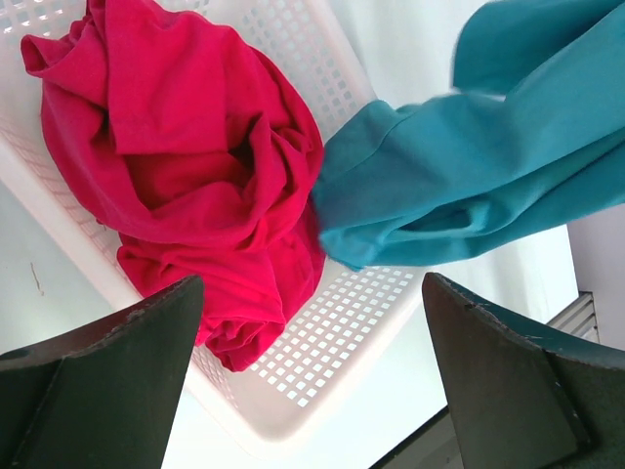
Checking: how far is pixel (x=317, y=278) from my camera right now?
38.6 cm.
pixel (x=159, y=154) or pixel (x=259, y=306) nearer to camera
Pixel (x=159, y=154).
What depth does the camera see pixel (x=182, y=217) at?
24.4 cm.
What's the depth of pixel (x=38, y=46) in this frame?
22.9 cm.
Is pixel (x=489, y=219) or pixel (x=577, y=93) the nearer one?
Pixel (x=577, y=93).
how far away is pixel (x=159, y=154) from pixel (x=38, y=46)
9.2 cm.
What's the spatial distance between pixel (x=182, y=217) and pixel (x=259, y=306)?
9.5 cm.
